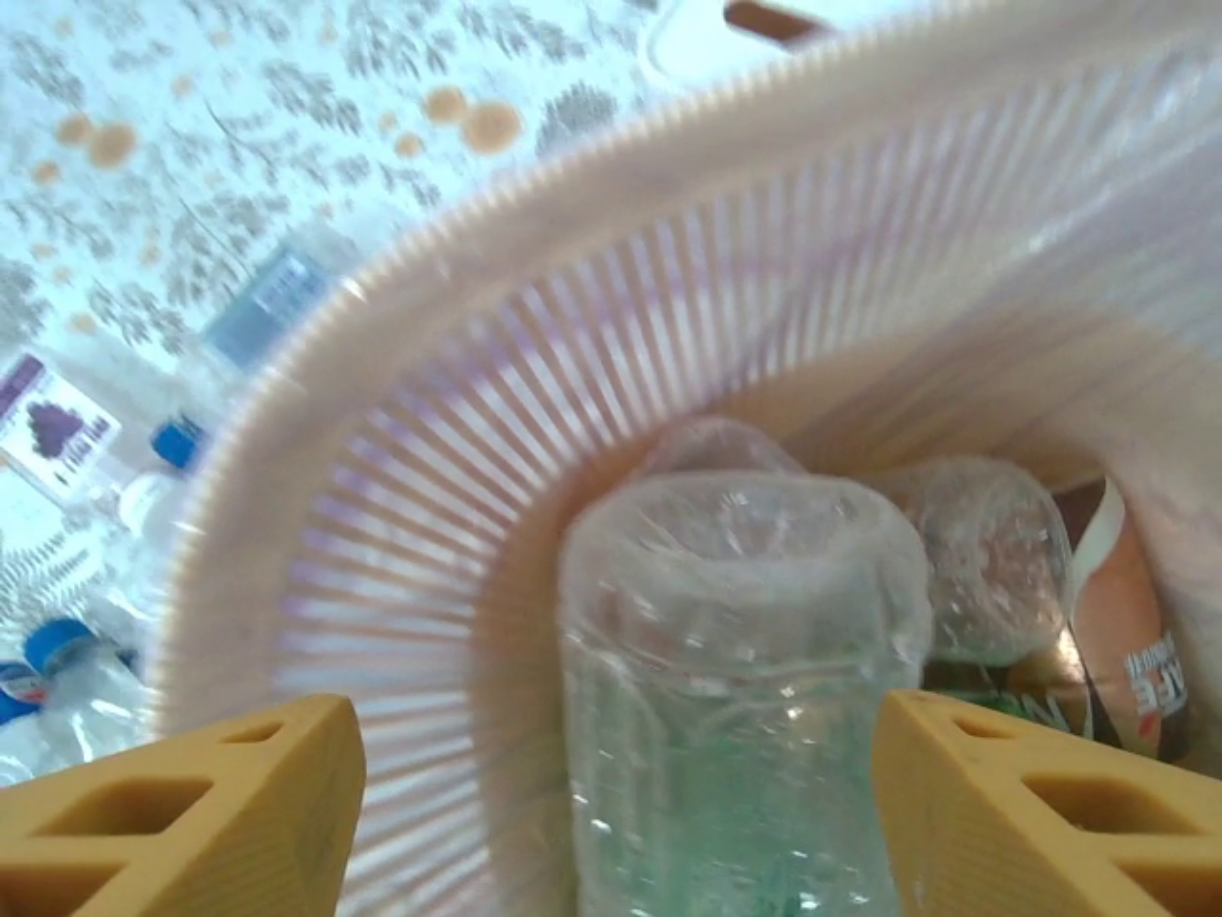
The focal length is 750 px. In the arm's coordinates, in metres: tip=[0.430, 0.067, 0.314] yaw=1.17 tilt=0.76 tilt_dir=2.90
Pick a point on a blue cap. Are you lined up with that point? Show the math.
Blue cap: pixel (58, 635)
Where the gripper would land if lowered vertically: (668, 711)
Offset right in the picture: about -0.352 m
Offset up in the picture: about 0.031 m
Picture right, in the arm's axes = (cos(yaw), sin(yaw)) = (cos(1.17), sin(1.17)) = (0.390, 0.921)
Picture up, in the arm's axes = (-sin(yaw), cos(yaw)) = (-0.921, 0.390)
Move = offset right * picture right + offset up * picture up = -0.352 * (0.390, 0.921) + 0.031 * (-0.921, 0.390) = (-0.166, -0.312) m
Target = tip + move = (0.430, 0.067) + (-0.166, -0.312) = (0.264, -0.245) m
Length of the move = sqrt((-0.166)^2 + (-0.312)^2) = 0.353 m
Lined up (within 0.02 m)? 0.353 >= 0.02, so no
